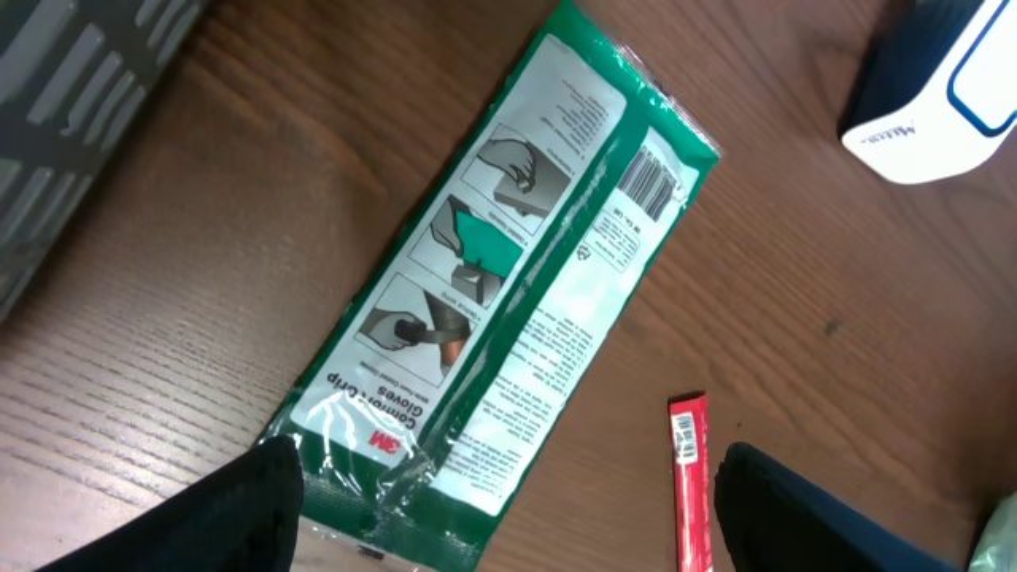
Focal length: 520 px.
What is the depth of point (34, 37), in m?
0.112
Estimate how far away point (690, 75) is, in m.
0.329
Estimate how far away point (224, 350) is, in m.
0.241
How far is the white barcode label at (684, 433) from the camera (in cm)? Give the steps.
Physical span: about 3.4 cm
Edges: (682, 413), (687, 462)
Span in pixels = sqrt((687 - 682)^2 + (462 - 413)^2) = 49 px
Depth = focal length * physical span / span in pixels = 520 * 3.4 / 49 = 36.1 cm
